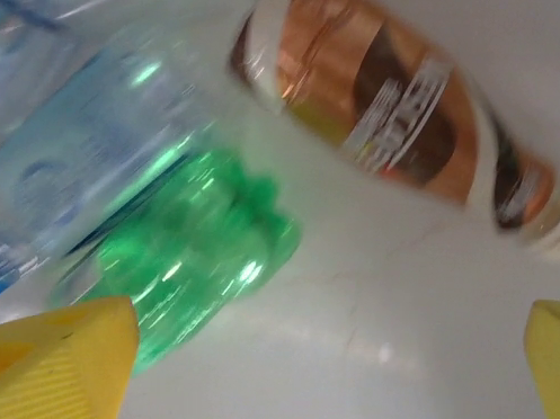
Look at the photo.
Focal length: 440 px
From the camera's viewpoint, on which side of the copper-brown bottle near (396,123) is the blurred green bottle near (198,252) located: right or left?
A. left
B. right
A
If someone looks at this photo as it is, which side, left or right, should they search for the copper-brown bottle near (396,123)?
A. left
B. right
B
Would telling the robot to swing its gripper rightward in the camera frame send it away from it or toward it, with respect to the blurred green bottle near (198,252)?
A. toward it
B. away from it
B
